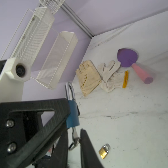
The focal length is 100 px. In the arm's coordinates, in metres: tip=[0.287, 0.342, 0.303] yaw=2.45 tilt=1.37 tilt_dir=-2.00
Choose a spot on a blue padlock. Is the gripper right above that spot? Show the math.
Blue padlock: pixel (71, 114)
Going straight down, the gripper lands at: (71, 134)
Error right in the picture ≈ 0.009 m
Error up in the picture ≈ 0.014 m
Picture right, in the arm's axes = (cos(yaw), sin(yaw)) = (cos(2.45), sin(2.45)) = (-0.770, 0.638)
Picture up, in the arm's axes = (-sin(yaw), cos(yaw)) = (-0.638, -0.770)
Move = error right × picture right + error up × picture up = 0.009 × (-0.770, 0.638) + 0.014 × (-0.638, -0.770) = (-0.016, -0.005) m
Goal = tip + move = (0.287, 0.342) + (-0.016, -0.005) = (0.271, 0.337) m
Length of the move = √((-0.016)² + (-0.005)²) = 0.017 m
Lined up (within 0.02 m)? 0.017 < 0.02, so yes
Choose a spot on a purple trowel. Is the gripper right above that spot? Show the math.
Purple trowel: pixel (127, 57)
Going straight down, the gripper lands at: (71, 134)
Error right in the picture ≈ 0.055 m
Error up in the picture ≈ 0.319 m
Picture right, in the arm's axes = (cos(yaw), sin(yaw)) = (cos(2.45), sin(2.45)) = (-0.770, 0.638)
Picture up, in the arm's axes = (-sin(yaw), cos(yaw)) = (-0.638, -0.770)
Move = error right × picture right + error up × picture up = 0.055 × (-0.770, 0.638) + 0.319 × (-0.638, -0.770) = (-0.246, -0.211) m
Goal = tip + move = (0.287, 0.342) + (-0.246, -0.211) = (0.041, 0.131) m
Length of the move = √((-0.246)² + (-0.211)²) = 0.324 m
Lined up (within 0.02 m)? 0.324 ≥ 0.02, so no
